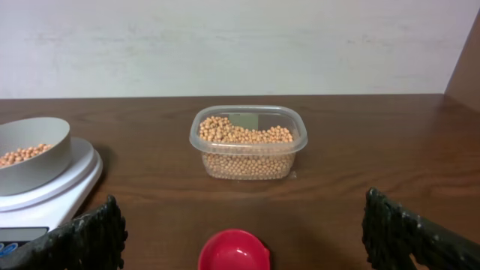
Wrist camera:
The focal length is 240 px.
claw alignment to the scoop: Left by 4mm, down by 130mm.
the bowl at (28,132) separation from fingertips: 379mm.
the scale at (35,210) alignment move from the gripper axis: Left by 235mm, down by 125mm.
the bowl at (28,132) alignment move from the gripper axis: Left by 293mm, down by 66mm.
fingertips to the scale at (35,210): 302mm.
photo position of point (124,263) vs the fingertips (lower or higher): Lower.
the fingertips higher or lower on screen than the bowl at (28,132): Lower.
